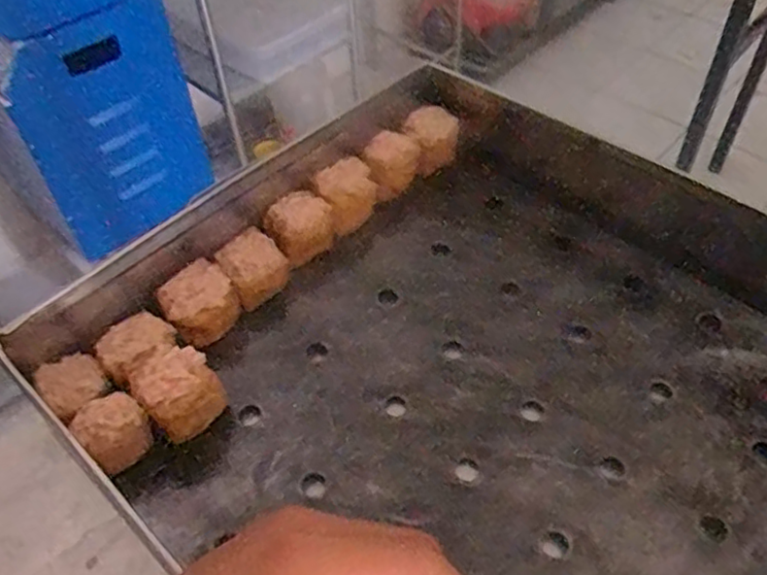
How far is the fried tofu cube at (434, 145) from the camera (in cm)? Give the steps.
Edge pixels: (429, 105), (429, 175)
Actual size ≈ 6.0 cm
Apparent size = 175 - 105 = 70 px
Focal length ≈ 660 px
Depth = focal length · actual size / apparent size = 660 · 6.0 / 70 = 56.6 cm
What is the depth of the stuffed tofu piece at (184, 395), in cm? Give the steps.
Edge pixels: (145, 360), (204, 431)
Actual size ≈ 5.9 cm
Apparent size = √((204 - 145)² + (431 - 360)²) = 92 px
Depth = focal length · actual size / apparent size = 660 · 5.9 / 92 = 42.3 cm
